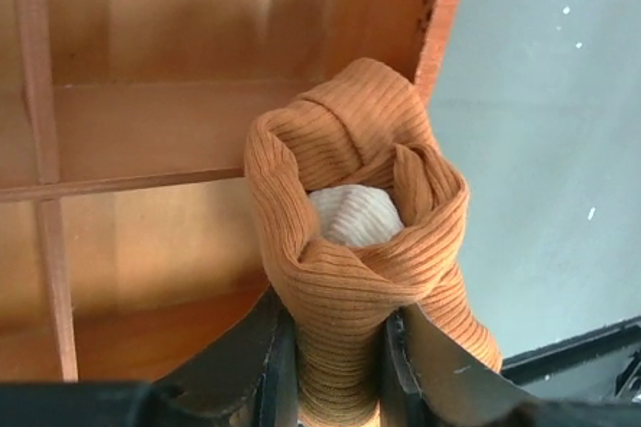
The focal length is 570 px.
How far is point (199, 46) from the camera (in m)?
0.156
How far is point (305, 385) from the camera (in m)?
0.118
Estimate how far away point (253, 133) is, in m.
0.117
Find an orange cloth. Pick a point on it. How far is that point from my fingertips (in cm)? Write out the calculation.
Where the fingertips would meet: at (338, 285), depth ≈ 14.9 cm
Orange cloth: at (358, 129), depth ≈ 12.5 cm
Ahead = object depth - fingertip depth = 12.5 - 14.9 = -2.4 cm
Right of the fingertips ≈ 0.4 cm
Down from the fingertips ≈ -3.8 cm
Distance = √(ahead² + right² + down²) = √((-2.4)² + 0.4² + (-3.8)²) = 4.5 cm
